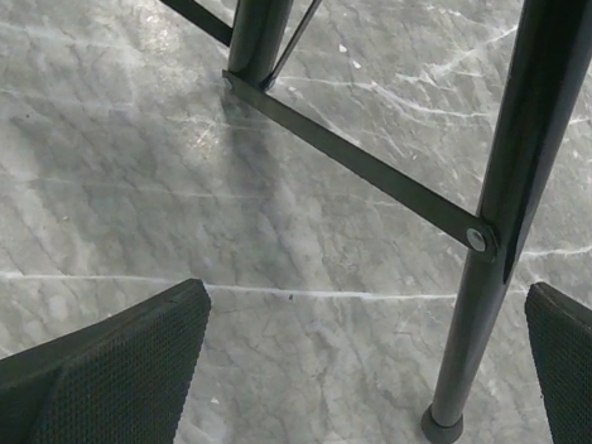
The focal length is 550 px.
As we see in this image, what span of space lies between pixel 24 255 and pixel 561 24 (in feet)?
0.725

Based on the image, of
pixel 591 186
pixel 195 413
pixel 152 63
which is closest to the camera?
pixel 195 413

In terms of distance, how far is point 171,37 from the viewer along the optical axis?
0.267 metres

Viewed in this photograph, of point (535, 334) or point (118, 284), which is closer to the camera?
point (535, 334)

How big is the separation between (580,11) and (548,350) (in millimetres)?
75

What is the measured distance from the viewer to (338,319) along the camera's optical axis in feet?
0.840

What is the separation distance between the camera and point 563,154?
29.5 centimetres

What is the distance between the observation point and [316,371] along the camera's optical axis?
25.0 cm

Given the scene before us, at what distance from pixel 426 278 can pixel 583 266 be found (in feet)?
0.317

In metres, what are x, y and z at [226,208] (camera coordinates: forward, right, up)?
(0.257, -0.030, 0.006)

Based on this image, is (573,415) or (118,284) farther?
(118,284)

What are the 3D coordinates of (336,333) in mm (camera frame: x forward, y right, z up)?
(255, 19, -52)

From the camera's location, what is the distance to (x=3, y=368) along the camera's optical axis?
0.314ft

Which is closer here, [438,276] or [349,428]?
[349,428]

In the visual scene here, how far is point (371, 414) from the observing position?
0.250 metres

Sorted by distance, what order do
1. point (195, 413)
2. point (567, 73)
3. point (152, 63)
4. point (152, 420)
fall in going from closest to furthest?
point (567, 73)
point (152, 420)
point (195, 413)
point (152, 63)

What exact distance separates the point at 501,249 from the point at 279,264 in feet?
0.471

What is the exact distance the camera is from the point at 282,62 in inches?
10.66

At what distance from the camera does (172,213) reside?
0.252 m

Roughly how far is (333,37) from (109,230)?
14.3cm

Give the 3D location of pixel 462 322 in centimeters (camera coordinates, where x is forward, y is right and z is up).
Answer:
(15.8, 5.0, -3.0)

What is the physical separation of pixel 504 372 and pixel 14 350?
218mm

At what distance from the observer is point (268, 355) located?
0.248 metres
